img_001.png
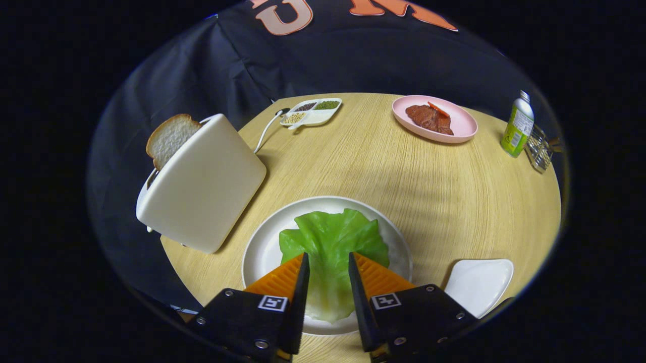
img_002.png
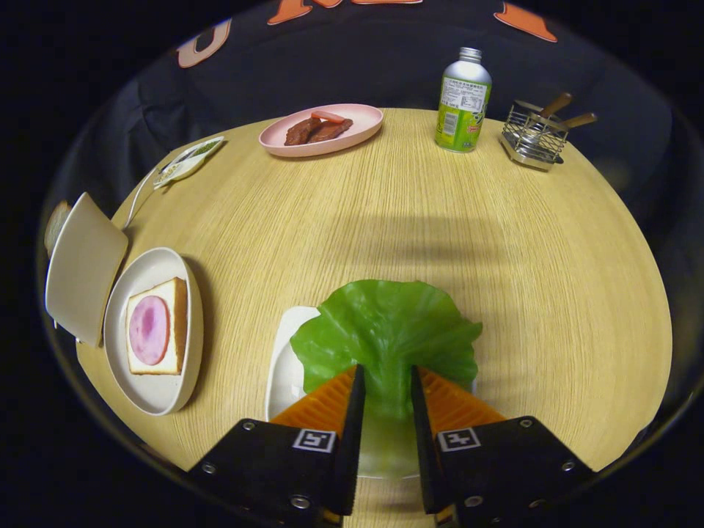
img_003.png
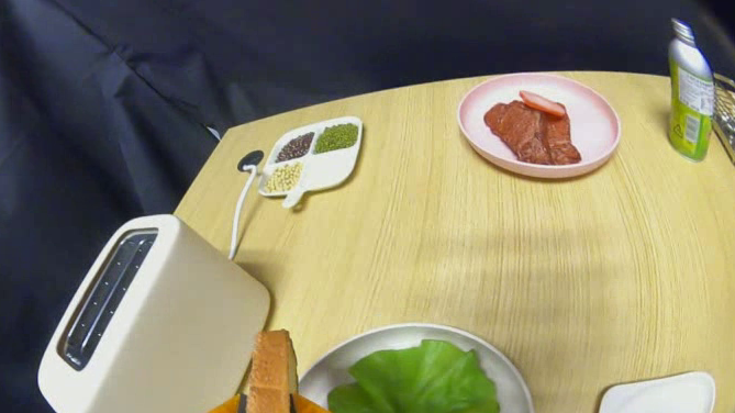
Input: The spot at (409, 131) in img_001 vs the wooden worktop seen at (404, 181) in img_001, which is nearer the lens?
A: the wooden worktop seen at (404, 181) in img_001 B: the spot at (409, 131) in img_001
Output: A
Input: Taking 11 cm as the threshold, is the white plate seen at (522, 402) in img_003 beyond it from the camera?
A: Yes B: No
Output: A
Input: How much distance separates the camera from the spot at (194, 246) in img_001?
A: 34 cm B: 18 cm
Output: B
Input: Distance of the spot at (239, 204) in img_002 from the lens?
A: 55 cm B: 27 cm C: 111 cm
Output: B
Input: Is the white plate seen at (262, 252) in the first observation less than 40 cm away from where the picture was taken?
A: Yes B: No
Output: A
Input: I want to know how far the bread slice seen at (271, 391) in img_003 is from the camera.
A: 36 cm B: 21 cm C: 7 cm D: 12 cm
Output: D
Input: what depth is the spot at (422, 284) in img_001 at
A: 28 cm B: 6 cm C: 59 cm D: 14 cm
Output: D
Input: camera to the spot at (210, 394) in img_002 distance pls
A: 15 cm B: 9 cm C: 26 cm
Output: A
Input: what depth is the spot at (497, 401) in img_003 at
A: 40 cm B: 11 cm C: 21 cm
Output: C
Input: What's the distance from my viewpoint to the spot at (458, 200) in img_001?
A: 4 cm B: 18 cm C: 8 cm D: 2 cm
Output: B
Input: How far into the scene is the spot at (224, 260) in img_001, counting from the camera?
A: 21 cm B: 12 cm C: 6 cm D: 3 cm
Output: A
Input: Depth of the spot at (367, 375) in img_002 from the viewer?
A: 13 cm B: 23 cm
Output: A
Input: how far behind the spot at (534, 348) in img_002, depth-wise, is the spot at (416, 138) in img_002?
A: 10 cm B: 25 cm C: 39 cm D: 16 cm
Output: D
